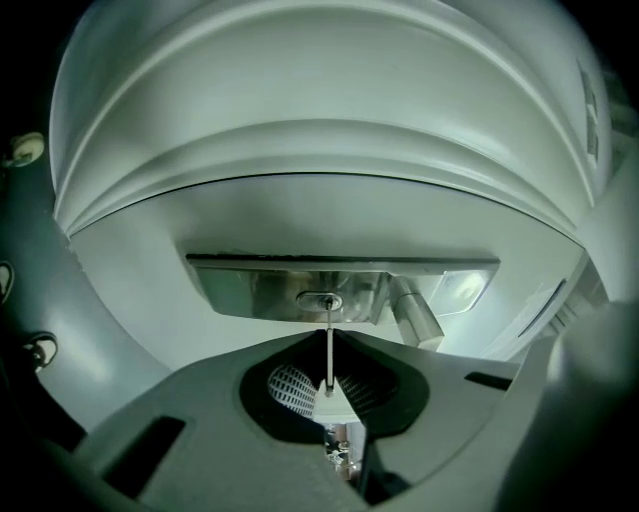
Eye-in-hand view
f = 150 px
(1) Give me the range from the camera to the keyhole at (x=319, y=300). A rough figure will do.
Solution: 12cm
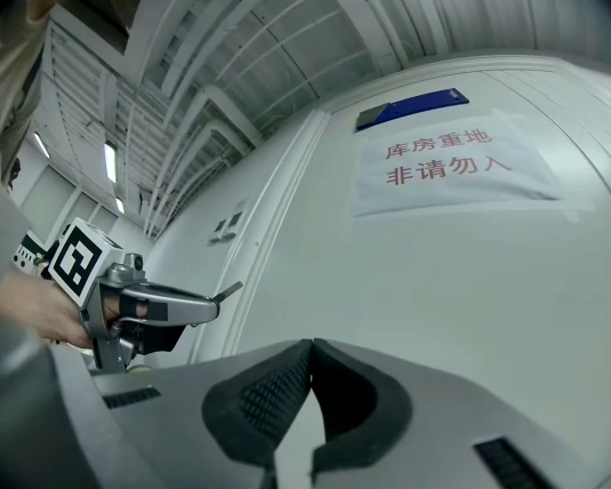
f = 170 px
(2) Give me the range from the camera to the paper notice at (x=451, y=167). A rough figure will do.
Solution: 19cm
